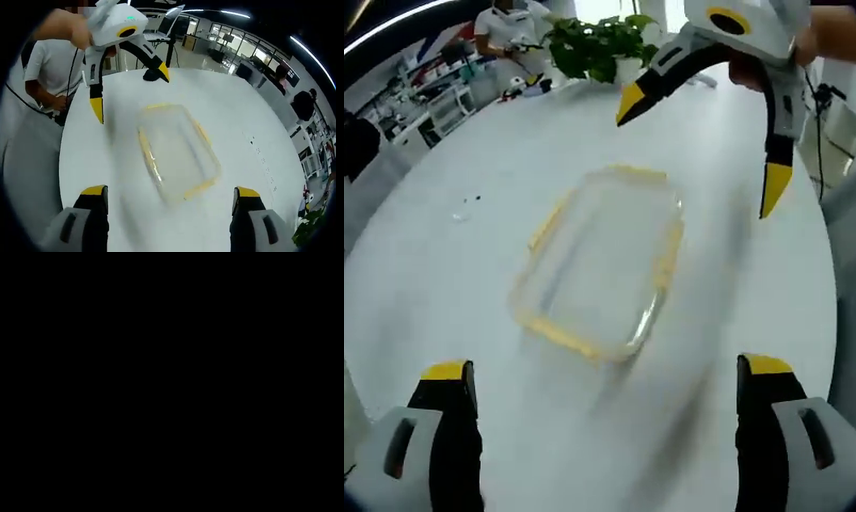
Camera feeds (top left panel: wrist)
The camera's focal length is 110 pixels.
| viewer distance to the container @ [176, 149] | 256 millimetres |
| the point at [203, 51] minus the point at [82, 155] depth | 3454 millimetres |
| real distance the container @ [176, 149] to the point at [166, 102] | 166 millimetres |
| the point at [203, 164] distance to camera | 244 millimetres |
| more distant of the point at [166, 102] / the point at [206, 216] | The point at [166, 102] |
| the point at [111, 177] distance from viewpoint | 195 millimetres |
